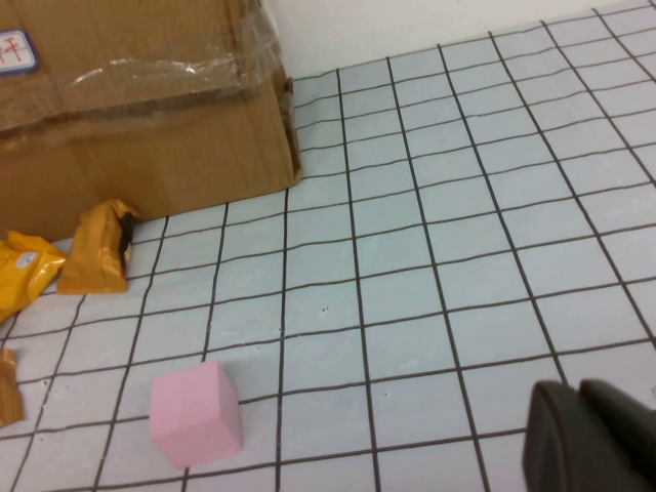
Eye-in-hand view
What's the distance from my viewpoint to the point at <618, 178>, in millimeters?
Somewhere near 452mm.
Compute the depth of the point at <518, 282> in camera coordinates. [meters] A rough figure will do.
Roughly 0.40m.
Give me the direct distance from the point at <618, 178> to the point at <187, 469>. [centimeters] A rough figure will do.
Around 35cm.
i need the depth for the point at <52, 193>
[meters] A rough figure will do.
That's 0.47m.
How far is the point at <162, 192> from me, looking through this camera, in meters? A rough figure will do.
It's about 0.48m away.
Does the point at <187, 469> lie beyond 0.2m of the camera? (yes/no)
yes
